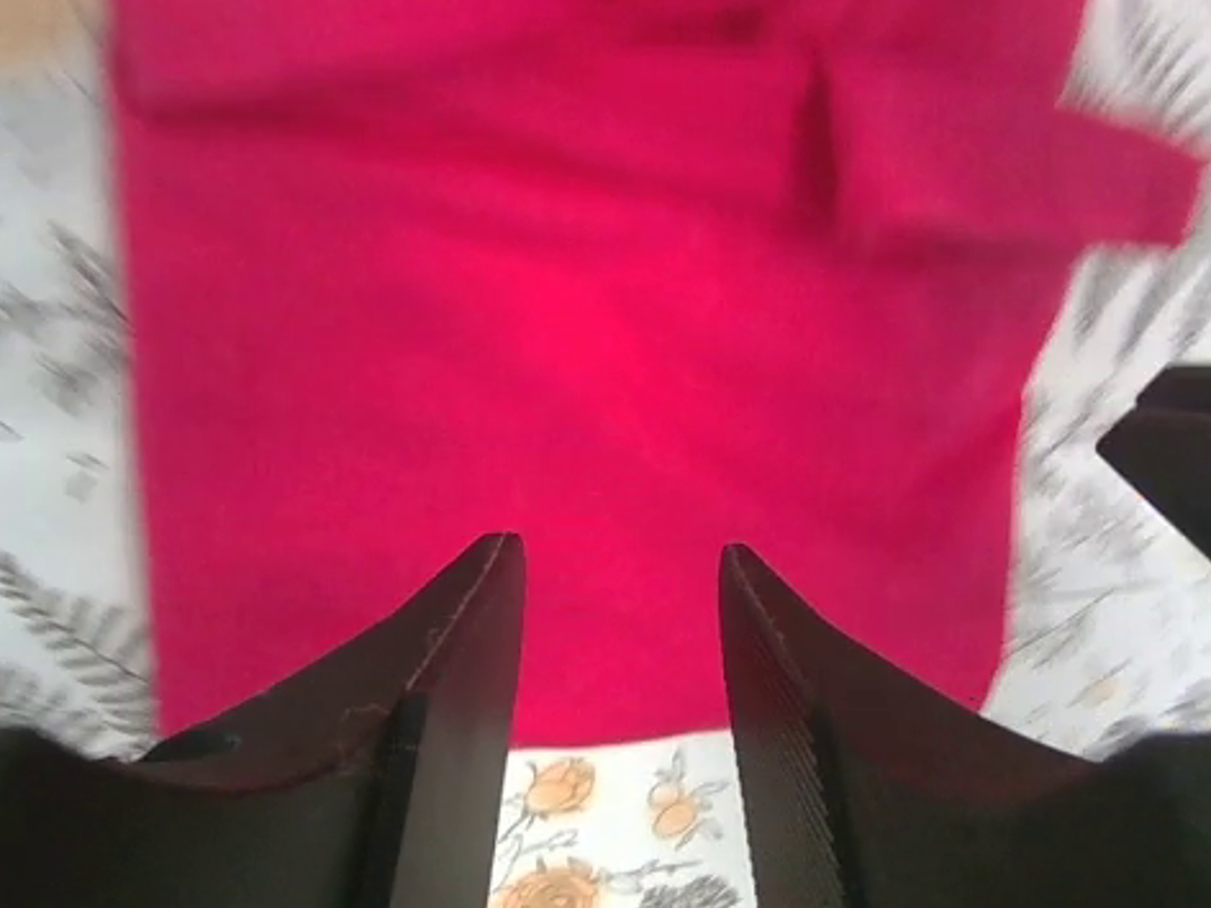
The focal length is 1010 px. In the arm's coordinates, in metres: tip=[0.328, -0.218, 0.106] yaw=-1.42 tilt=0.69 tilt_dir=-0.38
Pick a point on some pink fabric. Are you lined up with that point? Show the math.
Pink fabric: at (617, 191)
Going straight down, the gripper lands at: (487, 436)
Gap right in the image ≈ 0.026 m
Gap up in the image ≈ 0.050 m
Image right, in the arm's axes = (cos(yaw), sin(yaw)) = (cos(-1.42), sin(-1.42)) = (0.150, -0.989)
Image up, in the arm's axes = (-sin(yaw), cos(yaw)) = (0.989, 0.150)
Move = gap right * image right + gap up * image up = 0.026 * (0.150, -0.989) + 0.050 * (0.989, 0.150) = (0.053, -0.018) m
New position = tip + move = (0.328, -0.218) + (0.053, -0.018) = (0.381, -0.236) m
Length of the move = sqrt(0.053^2 + (-0.018)^2) = 0.056 m
Lined up (within 0.02 m)? 0.056 >= 0.02, so no
